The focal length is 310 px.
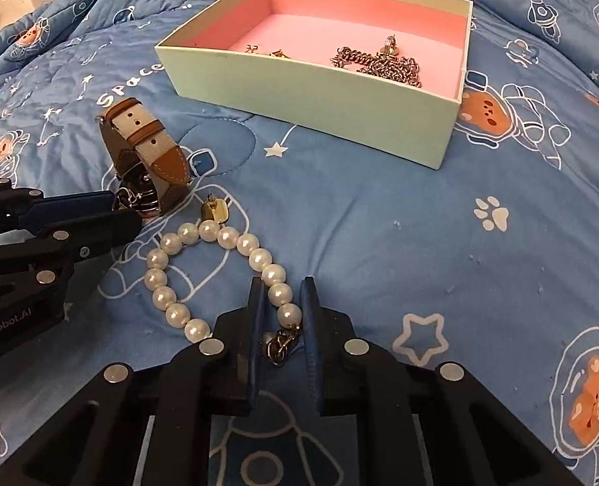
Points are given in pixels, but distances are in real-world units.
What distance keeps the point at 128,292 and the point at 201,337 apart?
41mm

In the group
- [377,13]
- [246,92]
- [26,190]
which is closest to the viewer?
[26,190]

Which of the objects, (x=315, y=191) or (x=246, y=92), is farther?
(x=246, y=92)

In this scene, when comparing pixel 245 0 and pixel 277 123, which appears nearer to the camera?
pixel 277 123

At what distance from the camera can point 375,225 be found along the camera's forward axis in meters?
0.137

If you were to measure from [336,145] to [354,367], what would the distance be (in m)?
0.127

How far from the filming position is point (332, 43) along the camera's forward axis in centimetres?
22.1

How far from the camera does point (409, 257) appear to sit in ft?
0.418

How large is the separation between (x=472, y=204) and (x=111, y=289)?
0.577 feet

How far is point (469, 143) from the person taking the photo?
16.3cm

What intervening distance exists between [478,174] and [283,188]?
10.8 cm

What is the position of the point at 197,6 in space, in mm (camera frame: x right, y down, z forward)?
(-137, -322, 323)

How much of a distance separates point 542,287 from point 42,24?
666 mm

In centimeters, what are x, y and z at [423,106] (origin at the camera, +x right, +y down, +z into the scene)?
(5.8, -6.1, 12.6)

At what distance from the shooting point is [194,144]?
0.586 ft

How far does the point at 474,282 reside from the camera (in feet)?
0.389

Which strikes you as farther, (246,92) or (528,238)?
(246,92)

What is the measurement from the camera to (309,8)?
23.8 centimetres

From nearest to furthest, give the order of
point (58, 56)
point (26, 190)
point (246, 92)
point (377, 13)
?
point (26, 190)
point (246, 92)
point (377, 13)
point (58, 56)

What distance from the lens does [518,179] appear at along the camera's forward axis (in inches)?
5.75

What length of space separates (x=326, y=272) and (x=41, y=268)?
10.9cm

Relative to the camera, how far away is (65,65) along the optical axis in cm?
26.9

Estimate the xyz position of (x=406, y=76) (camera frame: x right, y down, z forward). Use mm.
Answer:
(78, -116, 191)
